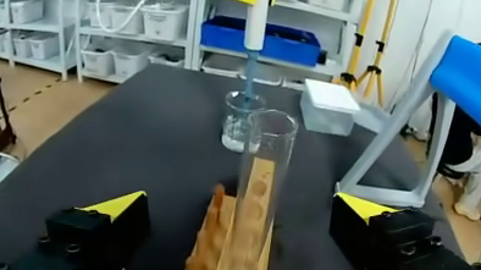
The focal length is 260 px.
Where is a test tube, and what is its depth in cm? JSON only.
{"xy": [243, 265], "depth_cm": 13.9}
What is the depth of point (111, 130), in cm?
40.9
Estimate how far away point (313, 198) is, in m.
0.342
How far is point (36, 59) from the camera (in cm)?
223.0
